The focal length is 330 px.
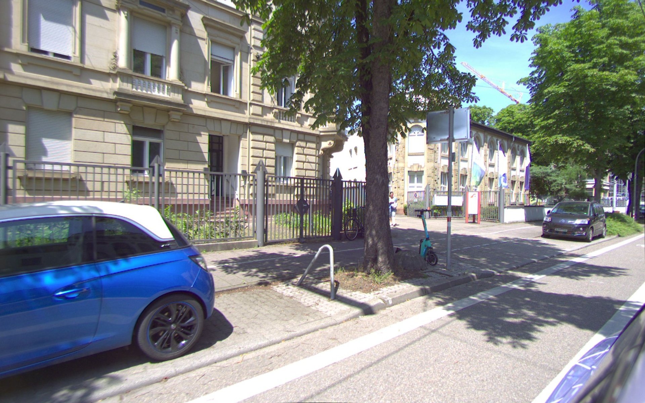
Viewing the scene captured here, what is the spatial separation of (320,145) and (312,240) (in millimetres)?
8556

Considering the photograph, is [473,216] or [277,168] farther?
[473,216]

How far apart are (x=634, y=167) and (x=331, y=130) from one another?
24214 millimetres

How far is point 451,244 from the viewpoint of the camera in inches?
424

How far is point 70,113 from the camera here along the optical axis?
1149 cm

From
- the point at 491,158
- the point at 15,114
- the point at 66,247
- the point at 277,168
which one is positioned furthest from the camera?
the point at 491,158

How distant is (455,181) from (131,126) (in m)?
23.6

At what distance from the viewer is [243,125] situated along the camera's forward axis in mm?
15428

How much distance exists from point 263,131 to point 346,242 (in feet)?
25.8

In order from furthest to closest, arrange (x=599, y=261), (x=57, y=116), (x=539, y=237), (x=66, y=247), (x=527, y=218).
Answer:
(x=527, y=218) > (x=539, y=237) > (x=57, y=116) > (x=599, y=261) > (x=66, y=247)

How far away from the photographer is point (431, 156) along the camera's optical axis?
25.4 m

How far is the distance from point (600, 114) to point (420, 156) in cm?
1109

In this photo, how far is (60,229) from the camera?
2.77m

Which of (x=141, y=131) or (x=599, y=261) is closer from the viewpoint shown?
(x=599, y=261)

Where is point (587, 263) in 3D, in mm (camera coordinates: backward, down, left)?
(-8363, 1593, -6754)

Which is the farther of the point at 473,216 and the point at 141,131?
the point at 473,216

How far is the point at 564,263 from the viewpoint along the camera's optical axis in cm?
831

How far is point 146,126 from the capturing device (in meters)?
13.0

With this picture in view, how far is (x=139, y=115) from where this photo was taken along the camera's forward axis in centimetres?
1266

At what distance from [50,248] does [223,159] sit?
14307 millimetres

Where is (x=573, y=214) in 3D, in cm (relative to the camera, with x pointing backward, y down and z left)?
(-1374, 68, -1052)

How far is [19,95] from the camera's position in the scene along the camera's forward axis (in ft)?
34.5

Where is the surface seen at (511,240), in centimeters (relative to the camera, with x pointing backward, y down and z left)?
(-1254, 154, -728)
